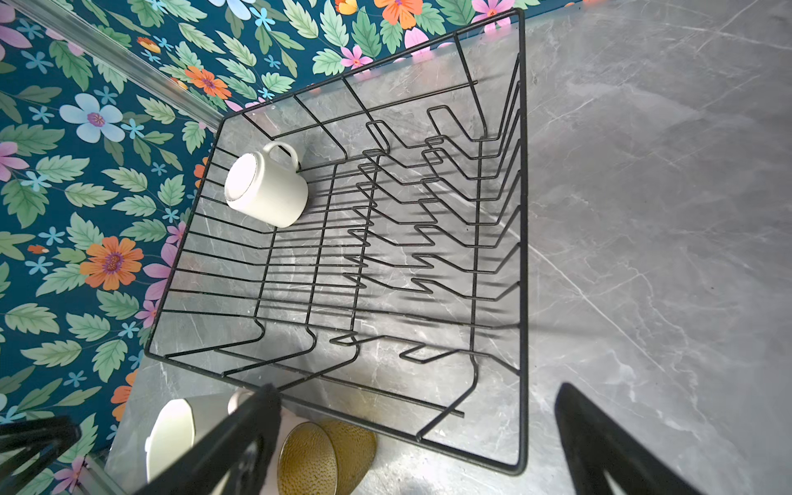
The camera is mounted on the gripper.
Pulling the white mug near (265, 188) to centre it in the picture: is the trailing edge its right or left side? left
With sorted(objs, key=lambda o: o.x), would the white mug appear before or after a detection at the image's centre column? before
